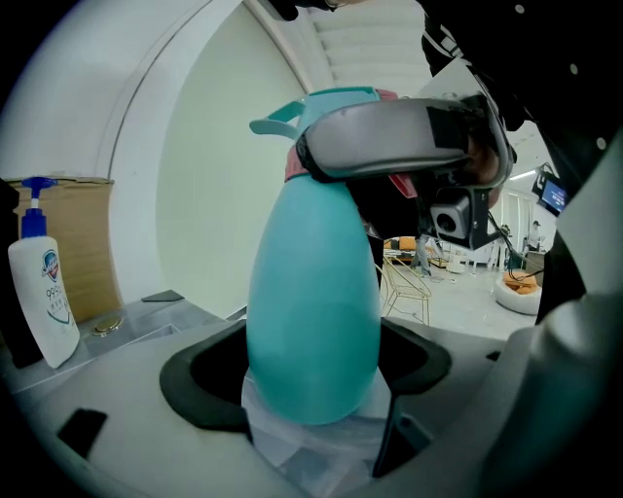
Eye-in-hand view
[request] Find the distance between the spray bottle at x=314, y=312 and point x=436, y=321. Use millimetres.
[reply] 2232 millimeters
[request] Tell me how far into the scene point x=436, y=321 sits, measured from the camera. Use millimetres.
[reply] 1396 millimeters
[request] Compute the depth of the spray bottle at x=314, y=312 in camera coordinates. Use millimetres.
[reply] 66 millimeters
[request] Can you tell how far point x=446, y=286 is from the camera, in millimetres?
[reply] 2235 millimeters
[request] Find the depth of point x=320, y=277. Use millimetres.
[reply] 69 millimeters
